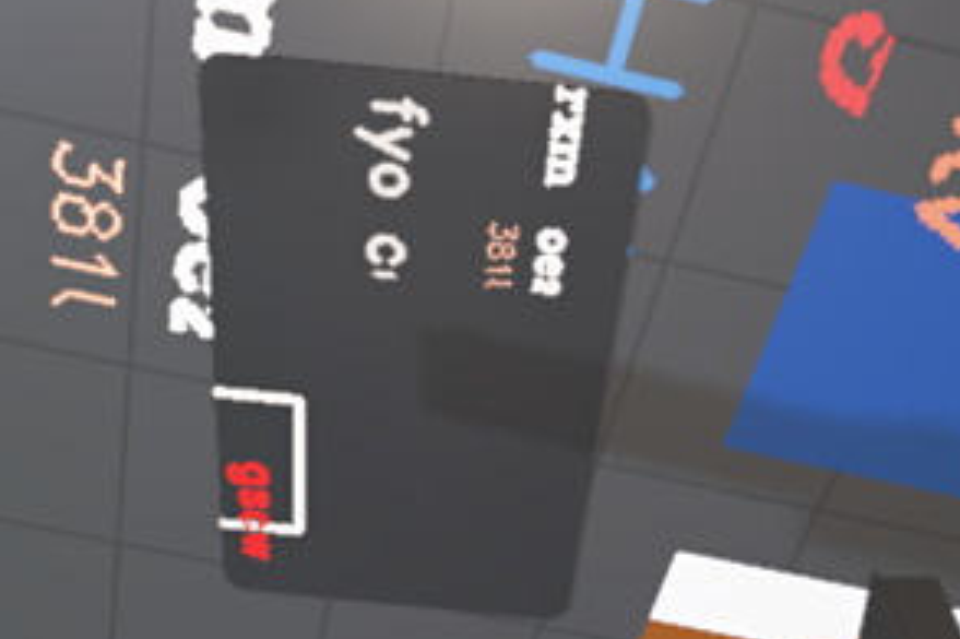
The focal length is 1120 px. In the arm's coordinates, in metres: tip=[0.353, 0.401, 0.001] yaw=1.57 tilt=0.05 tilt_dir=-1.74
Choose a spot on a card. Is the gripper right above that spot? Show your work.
Card: pixel (411, 326)
Where the gripper would land: (442, 293)
Error right in the image ≈ -0.005 m
Error up in the image ≈ -0.005 m
Image right, in the arm's axes = (cos(yaw), sin(yaw)) = (cos(1.57), sin(1.57)) = (0.001, 1.000)
Image up, in the arm's axes = (-sin(yaw), cos(yaw)) = (-1.000, 0.001)
Move = error right × image right + error up × image up = -0.005 × (0.001, 1.000) + (-0.005) × (-1.000, 0.001) = (0.005, -0.005) m
Goal = tip + move = (0.353, 0.401) + (0.005, -0.005) = (0.358, 0.396) m
Length of the move = √(0.005² + (-0.005)²) = 0.007 m
Lined up (within 0.02 m)? 0.007 < 0.02, so yes
